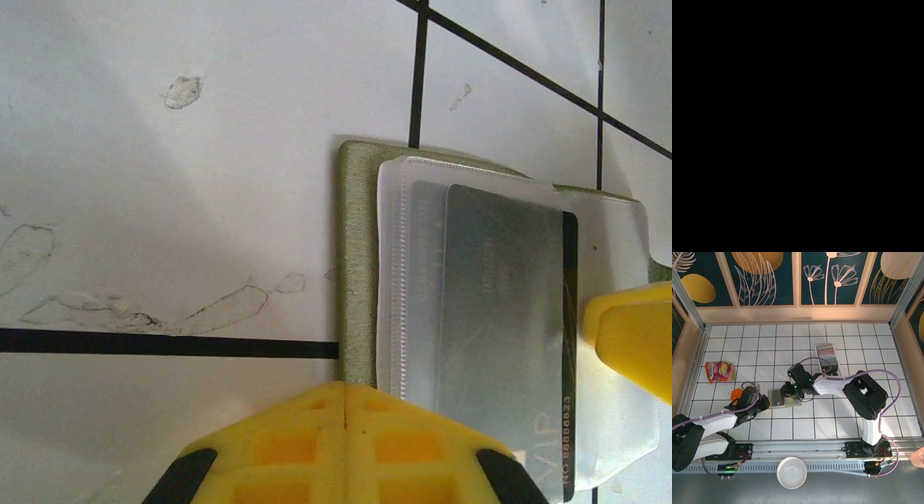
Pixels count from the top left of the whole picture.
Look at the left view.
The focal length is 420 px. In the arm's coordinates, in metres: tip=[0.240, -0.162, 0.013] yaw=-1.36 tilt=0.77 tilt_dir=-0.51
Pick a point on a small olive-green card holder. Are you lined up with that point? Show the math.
Small olive-green card holder: at (357, 263)
Going straight down, the gripper lands at: (326, 399)
Gap right in the picture ≈ 0.007 m
Gap up in the picture ≈ 0.032 m
Picture right, in the arm's axes = (cos(yaw), sin(yaw)) = (cos(-1.36), sin(-1.36)) = (0.209, -0.978)
Picture up, in the arm's axes = (-sin(yaw), cos(yaw)) = (0.978, 0.209)
Move = gap right · picture right + gap up · picture up = 0.007 · (0.209, -0.978) + 0.032 · (0.978, 0.209) = (0.033, 0.000) m
Goal = tip + move = (0.240, -0.162) + (0.033, 0.000) = (0.273, -0.162) m
Distance to move = √(0.033² + 0.000²) = 0.033 m
Lined up (within 0.02 m)? 0.033 ≥ 0.02, so no
